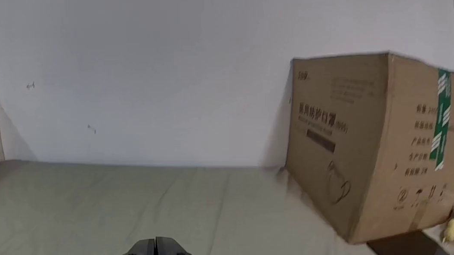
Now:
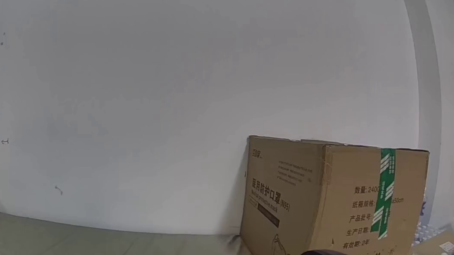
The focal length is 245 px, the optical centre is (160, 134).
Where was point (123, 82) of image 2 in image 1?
[153, 7]
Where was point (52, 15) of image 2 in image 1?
out of view
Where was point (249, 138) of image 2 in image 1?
[293, 61]
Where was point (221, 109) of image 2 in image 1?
[261, 30]
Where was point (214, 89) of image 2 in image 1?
[252, 9]
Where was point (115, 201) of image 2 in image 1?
[153, 135]
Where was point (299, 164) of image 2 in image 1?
[356, 78]
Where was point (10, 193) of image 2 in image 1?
[40, 140]
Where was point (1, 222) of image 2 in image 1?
[34, 170]
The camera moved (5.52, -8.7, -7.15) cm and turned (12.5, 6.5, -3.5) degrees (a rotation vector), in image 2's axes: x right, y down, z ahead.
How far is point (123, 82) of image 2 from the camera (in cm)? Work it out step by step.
Same point in image 1: (153, 7)
Lens distortion: too large to triangulate
Depth by eye: about 113.0 cm
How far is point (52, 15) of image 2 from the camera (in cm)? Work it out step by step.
Same point in image 1: out of view, so can't triangulate
Depth by eye: about 112.3 cm
